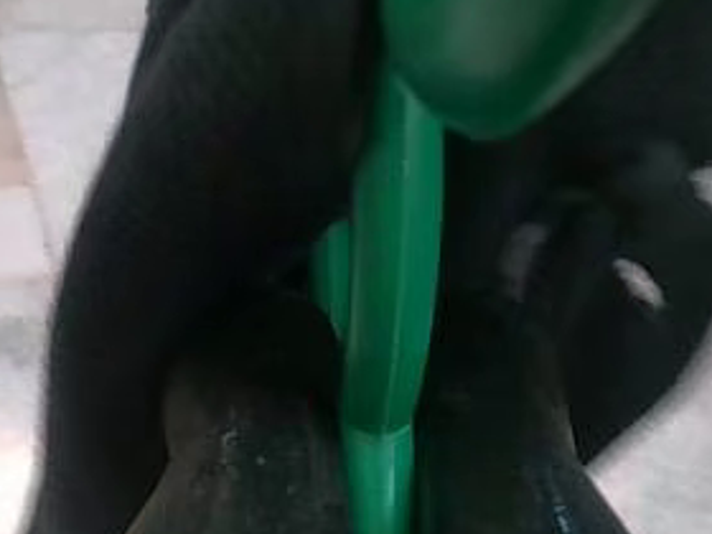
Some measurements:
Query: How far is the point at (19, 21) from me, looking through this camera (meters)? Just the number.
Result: 1.130
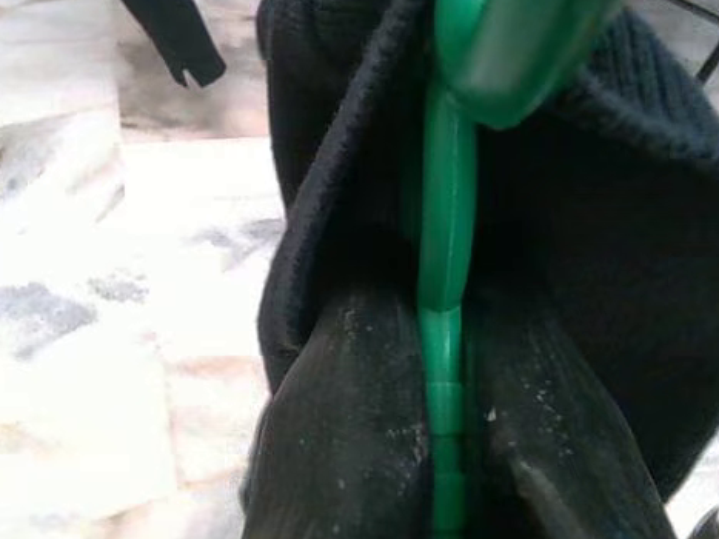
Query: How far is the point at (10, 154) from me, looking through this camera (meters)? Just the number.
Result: 1.017
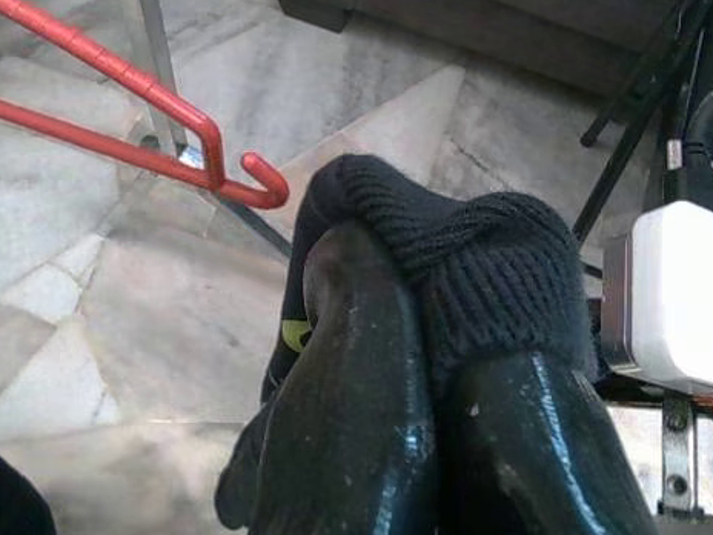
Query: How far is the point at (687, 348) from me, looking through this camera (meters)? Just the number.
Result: 0.160
